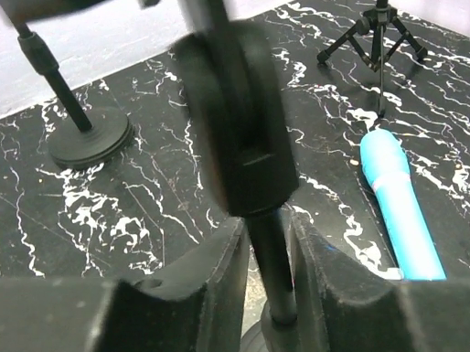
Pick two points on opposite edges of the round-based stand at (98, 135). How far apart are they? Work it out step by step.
Real span ~ 10.7 cm
Edges: (49, 153), (131, 123)
Apparent span = sqrt((131 - 49)**2 + (153 - 123)**2) = 87 px
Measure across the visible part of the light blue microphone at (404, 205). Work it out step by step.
Real span ~ 3.2 cm
Edges: (382, 213), (417, 202)
Apparent span = sqrt((417 - 382)**2 + (213 - 202)**2) = 37 px
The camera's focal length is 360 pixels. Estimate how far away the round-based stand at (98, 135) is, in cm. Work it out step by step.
Distance = focal length * real span / apparent span = 360 * 10.7 / 87 = 44.3 cm
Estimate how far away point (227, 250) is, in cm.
9.7
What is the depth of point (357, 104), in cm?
47.7
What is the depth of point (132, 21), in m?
0.574
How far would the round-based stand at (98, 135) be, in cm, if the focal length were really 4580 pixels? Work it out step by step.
Distance = focal length * real span / apparent span = 4580 * 10.7 / 87 = 563.3 cm
